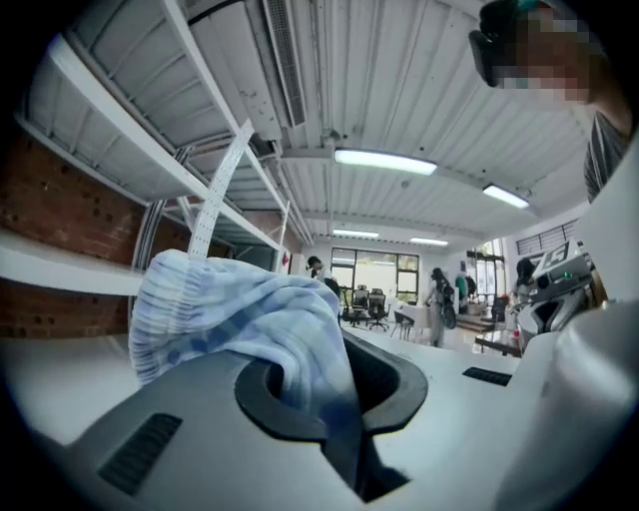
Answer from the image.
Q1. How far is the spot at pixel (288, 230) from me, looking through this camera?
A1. 384 cm.

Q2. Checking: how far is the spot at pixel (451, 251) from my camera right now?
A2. 499 cm or so.

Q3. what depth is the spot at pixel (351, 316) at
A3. Estimated at 338 cm.

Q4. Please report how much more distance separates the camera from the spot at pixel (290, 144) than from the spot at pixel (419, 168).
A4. Close to 35 cm.

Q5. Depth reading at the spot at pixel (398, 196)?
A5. Roughly 273 cm from the viewpoint.

